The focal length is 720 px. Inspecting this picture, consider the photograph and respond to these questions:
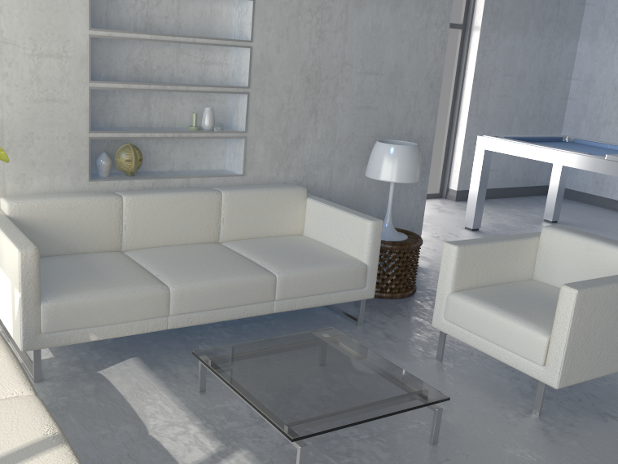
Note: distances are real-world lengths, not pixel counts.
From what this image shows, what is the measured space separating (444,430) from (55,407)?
156 cm

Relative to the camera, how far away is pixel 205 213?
12.8ft

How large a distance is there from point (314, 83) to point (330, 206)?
31.7 inches

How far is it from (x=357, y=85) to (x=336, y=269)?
1392 mm

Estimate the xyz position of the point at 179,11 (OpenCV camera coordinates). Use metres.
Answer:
(-0.72, -1.22, 4.02)

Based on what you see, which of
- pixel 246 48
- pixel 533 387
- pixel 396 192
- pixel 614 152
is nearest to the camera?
pixel 533 387

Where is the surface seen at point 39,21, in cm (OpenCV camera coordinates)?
(-128, -100, 341)

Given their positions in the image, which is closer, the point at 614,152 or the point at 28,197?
the point at 28,197

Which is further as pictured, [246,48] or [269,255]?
[246,48]

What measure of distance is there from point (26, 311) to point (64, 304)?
0.50 feet

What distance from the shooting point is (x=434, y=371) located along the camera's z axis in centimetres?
347

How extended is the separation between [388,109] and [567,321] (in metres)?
2.20

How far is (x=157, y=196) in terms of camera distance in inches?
147

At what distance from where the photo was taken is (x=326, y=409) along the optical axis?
2.60m

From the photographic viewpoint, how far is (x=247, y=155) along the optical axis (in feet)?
13.9

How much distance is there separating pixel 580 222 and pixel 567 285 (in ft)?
14.9

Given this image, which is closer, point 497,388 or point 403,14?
point 497,388

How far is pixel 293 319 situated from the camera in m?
3.97

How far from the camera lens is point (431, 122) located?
5.01m

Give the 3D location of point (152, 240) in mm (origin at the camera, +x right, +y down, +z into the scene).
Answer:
(-823, 43, 3765)

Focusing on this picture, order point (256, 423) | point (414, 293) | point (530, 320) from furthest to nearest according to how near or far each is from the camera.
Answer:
point (414, 293) → point (530, 320) → point (256, 423)

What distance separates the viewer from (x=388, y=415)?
8.58ft

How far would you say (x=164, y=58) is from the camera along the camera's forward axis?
4031mm
